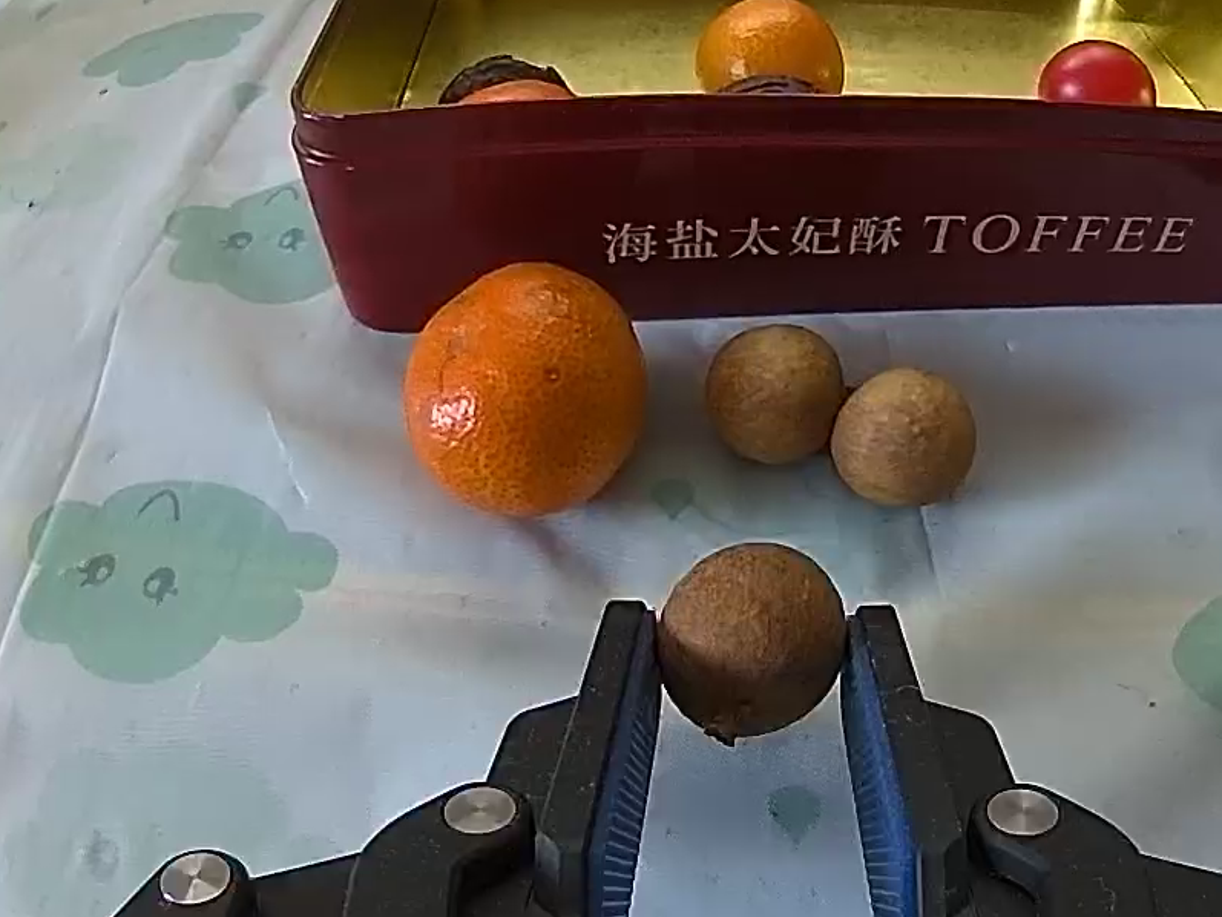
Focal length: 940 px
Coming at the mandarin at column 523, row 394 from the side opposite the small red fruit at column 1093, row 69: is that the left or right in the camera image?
Left
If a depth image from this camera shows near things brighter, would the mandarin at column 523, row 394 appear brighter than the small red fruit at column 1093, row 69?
Yes
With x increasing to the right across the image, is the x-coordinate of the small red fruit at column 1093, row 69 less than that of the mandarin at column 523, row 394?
No
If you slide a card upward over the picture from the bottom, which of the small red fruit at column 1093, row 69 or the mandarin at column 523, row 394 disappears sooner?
The mandarin
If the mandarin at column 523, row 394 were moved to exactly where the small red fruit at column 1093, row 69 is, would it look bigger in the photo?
No
